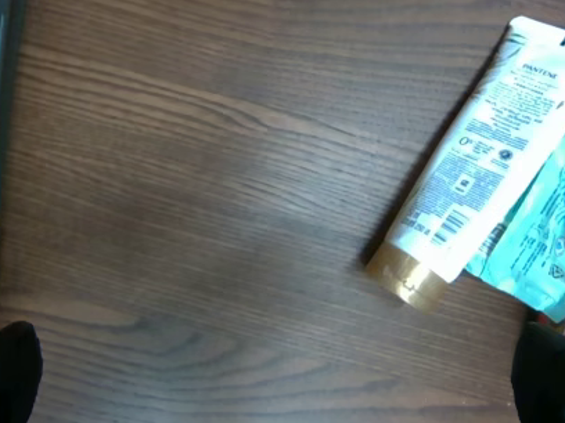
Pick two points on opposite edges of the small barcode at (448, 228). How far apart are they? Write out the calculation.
True size ~ 2.4 cm
Edge pixels: (437, 244), (460, 213)
Size in pixels = sqrt((460 - 437)**2 + (244 - 213)**2) = 39 px
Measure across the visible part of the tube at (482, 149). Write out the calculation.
True size ~ 6.0 cm
Edge pixels: (452, 126), (527, 185)
Size in pixels = sqrt((527 - 452)**2 + (185 - 126)**2) = 95 px
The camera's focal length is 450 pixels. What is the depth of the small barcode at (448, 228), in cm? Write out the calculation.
Depth = focal length * true size / size in pixels = 450 * 2.4 / 39 = 27.7 cm
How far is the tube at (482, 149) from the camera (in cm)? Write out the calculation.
Depth = focal length * true size / size in pixels = 450 * 6.0 / 95 = 28.4 cm
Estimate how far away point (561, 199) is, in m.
0.282
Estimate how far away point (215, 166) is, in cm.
31.1
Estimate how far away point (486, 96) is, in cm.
29.8
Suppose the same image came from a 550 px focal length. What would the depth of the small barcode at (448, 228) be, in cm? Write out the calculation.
Depth = focal length * true size / size in pixels = 550 * 2.4 / 39 = 33.8 cm
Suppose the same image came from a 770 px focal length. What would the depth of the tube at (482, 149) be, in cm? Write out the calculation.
Depth = focal length * true size / size in pixels = 770 * 6.0 / 95 = 48.6 cm
